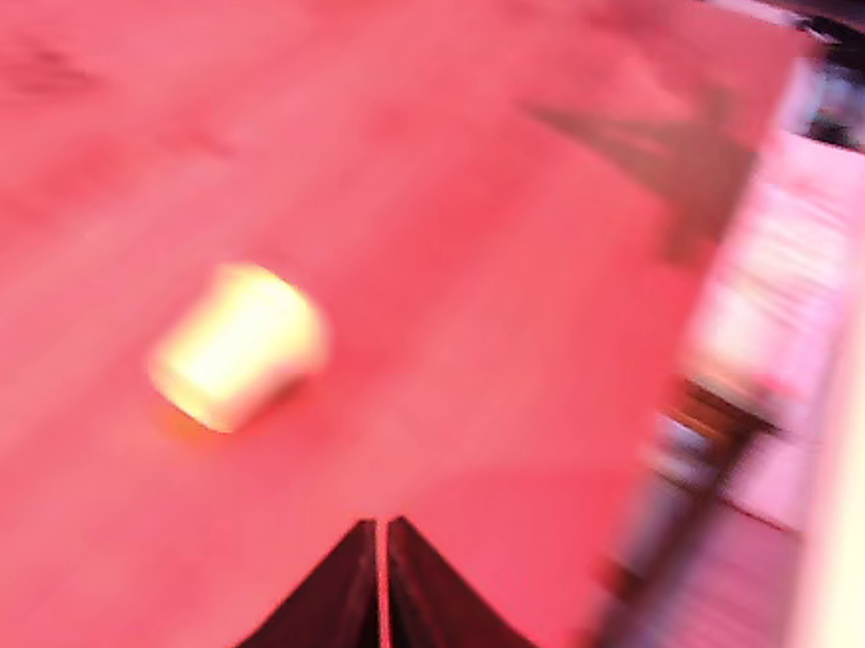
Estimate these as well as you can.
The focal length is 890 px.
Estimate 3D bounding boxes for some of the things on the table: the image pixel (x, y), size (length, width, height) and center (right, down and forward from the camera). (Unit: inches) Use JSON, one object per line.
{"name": "white cup", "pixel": [251, 334], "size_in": [1.8, 1.6, 1.3], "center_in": [-2.4, 0.5, 10.7]}

